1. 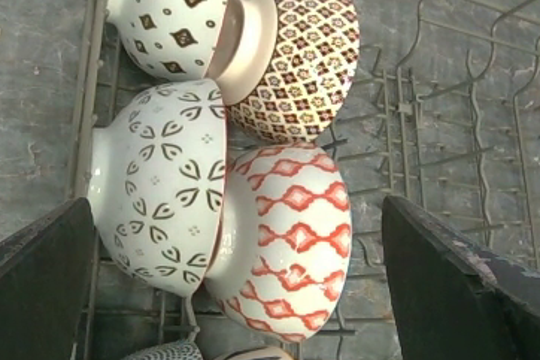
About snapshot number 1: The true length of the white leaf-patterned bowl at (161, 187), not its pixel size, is 98 millimeters.
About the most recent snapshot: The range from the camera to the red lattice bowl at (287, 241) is 289 millimeters.
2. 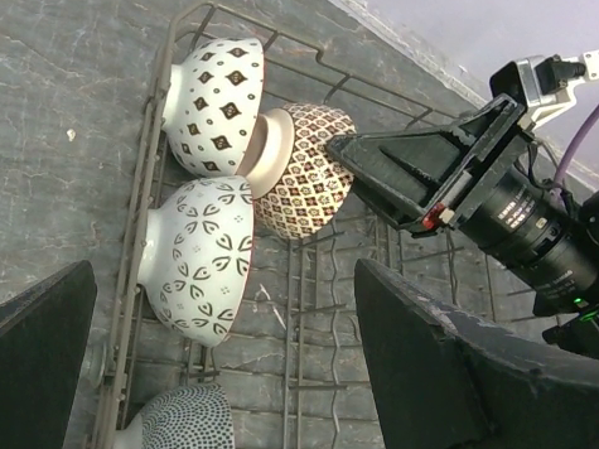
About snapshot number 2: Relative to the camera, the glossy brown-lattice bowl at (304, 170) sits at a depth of 350 millimeters.
